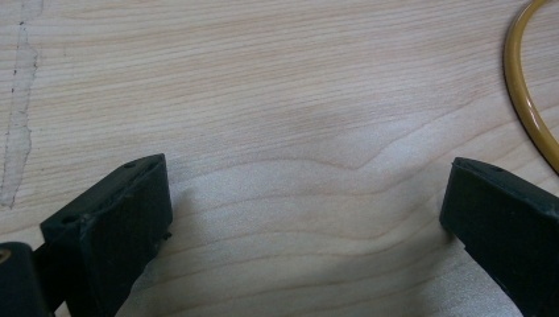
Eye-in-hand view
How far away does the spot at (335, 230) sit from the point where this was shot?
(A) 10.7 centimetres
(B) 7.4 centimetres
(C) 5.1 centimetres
B

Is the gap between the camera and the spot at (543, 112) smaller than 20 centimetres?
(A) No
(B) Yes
B

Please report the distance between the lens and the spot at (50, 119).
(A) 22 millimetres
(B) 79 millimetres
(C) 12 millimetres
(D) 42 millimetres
B

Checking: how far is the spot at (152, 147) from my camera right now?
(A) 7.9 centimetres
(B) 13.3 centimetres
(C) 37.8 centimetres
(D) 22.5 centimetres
A

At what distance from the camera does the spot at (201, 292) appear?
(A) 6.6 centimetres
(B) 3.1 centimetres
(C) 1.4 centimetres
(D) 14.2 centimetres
A

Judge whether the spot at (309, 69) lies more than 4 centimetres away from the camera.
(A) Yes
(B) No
A

